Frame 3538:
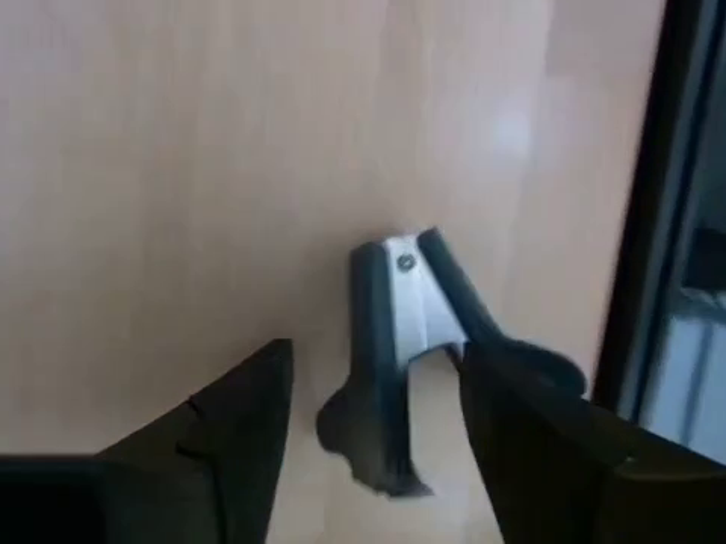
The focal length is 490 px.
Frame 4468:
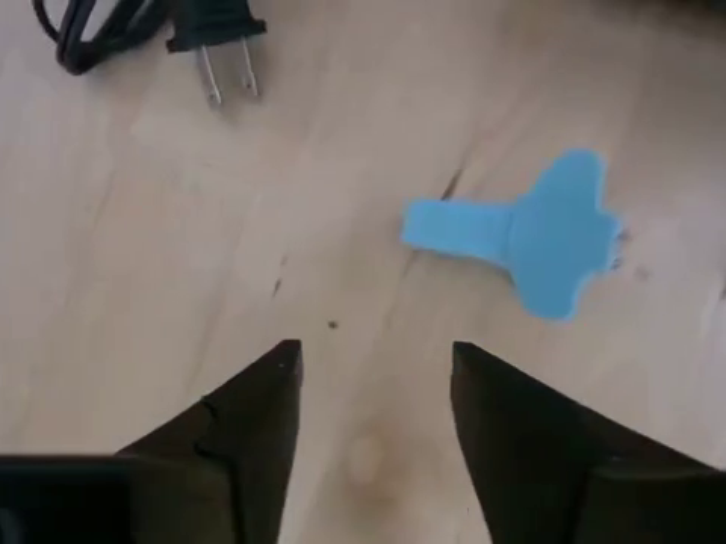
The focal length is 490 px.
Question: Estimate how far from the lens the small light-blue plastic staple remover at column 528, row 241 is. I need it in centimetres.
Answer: Roughly 11.5 cm from the viewpoint.

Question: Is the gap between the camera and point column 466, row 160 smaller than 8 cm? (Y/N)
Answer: N

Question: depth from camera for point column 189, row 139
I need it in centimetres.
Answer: Point column 189, row 139 sits about 14.8 cm away.

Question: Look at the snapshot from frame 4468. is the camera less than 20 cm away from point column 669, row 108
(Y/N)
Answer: Y

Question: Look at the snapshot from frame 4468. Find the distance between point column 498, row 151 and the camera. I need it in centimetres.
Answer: About 15.1 cm from the camera.

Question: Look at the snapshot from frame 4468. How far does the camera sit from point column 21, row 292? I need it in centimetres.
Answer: I'd estimate 14.6 cm.

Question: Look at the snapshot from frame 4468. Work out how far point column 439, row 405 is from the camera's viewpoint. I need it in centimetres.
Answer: 15.0 cm or so.

